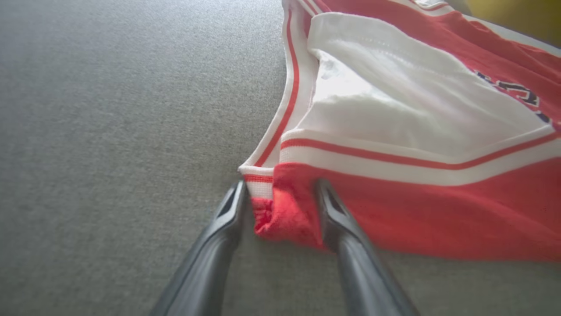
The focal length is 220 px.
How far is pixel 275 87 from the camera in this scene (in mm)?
128

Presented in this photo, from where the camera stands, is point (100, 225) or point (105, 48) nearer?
point (100, 225)

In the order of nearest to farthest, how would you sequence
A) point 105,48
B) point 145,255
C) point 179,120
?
point 145,255, point 179,120, point 105,48

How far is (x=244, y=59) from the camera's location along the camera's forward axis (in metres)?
0.14

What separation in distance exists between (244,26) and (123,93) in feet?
0.32

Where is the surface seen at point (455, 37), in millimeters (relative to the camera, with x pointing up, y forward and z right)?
(104, 187, 161)

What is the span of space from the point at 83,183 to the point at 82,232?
2.1 centimetres

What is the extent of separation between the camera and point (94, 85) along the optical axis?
0.375 ft

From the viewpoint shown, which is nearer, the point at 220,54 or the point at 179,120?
the point at 179,120

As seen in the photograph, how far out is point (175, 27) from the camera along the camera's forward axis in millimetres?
151

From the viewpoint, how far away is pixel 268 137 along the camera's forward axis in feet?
0.35

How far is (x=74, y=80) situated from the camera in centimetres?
11.5

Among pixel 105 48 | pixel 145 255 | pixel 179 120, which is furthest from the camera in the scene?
pixel 105 48

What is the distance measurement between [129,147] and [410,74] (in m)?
0.15

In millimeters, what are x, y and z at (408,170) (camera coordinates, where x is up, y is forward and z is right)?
(-8, 98, 60)

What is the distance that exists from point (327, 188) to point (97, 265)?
3.60 inches

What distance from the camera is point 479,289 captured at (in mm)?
89

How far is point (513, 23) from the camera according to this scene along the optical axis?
1.472 feet

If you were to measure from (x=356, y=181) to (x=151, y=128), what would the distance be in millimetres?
100

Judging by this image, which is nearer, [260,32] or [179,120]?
[179,120]

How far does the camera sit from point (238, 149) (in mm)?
104

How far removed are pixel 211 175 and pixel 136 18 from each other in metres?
0.14

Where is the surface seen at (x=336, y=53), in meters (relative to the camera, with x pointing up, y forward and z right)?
(0.059, 0.126, 0.034)
